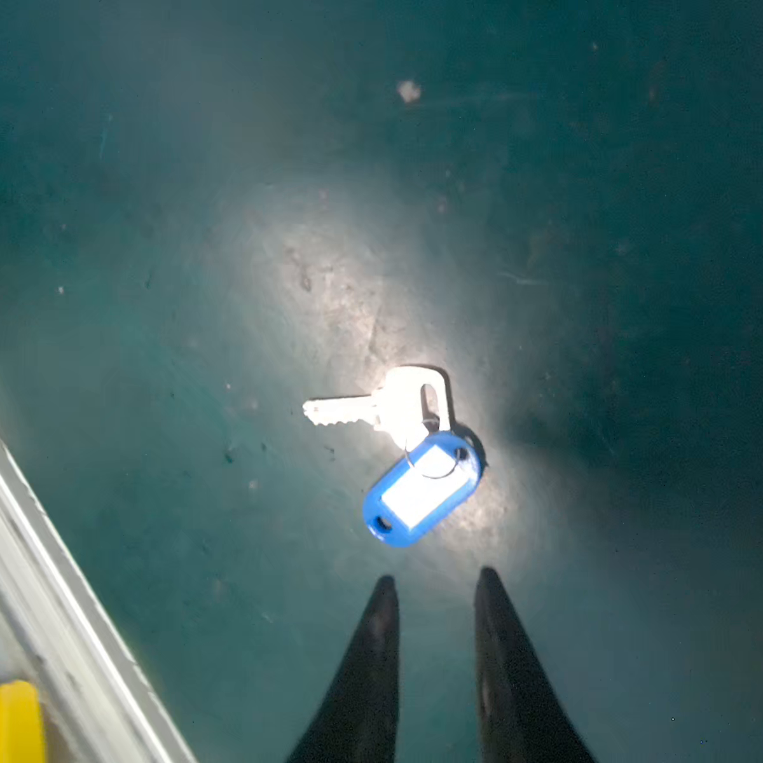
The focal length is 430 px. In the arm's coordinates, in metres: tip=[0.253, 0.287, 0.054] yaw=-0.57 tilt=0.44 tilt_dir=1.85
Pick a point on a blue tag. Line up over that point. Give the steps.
Blue tag: pixel (432, 481)
Going straight down, the gripper lands at: (466, 502)
Gap right in the picture ≈ -0.011 m
Gap up in the picture ≈ 0.006 m
Picture right, in the arm's axes = (cos(yaw), sin(yaw)) = (cos(-0.57), sin(-0.57)) = (0.842, -0.540)
Picture up, in the arm's axes = (-sin(yaw), cos(yaw)) = (0.540, 0.842)
Move = gap right × picture right + gap up × picture up = -0.011 × (0.842, -0.540) + 0.006 × (0.540, 0.842) = (-0.006, 0.011) m
Goal = tip + move = (0.253, 0.287) + (-0.006, 0.011) = (0.247, 0.298) m
Length of the move = √((-0.006)² + 0.011²) = 0.013 m
Already lined up (within 0.02 m)? 0.013 < 0.02, so yes
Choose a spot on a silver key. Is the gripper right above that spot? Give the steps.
Silver key: pixel (389, 409)
Going straight down, the gripper lands at: (466, 502)
Gap right in the picture ≈ -0.027 m
Gap up in the picture ≈ 0.024 m
Picture right, in the arm's axes = (cos(yaw), sin(yaw)) = (cos(-0.57), sin(-0.57)) = (0.842, -0.540)
Picture up, in the arm's axes = (-sin(yaw), cos(yaw)) = (0.540, 0.842)
Move = gap right × picture right + gap up × picture up = -0.027 × (0.842, -0.540) + 0.024 × (0.540, 0.842) = (-0.010, 0.035) m
Goal = tip + move = (0.253, 0.287) + (-0.010, 0.035) = (0.243, 0.322) m
Length of the move = √((-0.010)² + 0.035²) = 0.036 m
Lined up (within 0.02 m)? 0.036 ≥ 0.02, so no
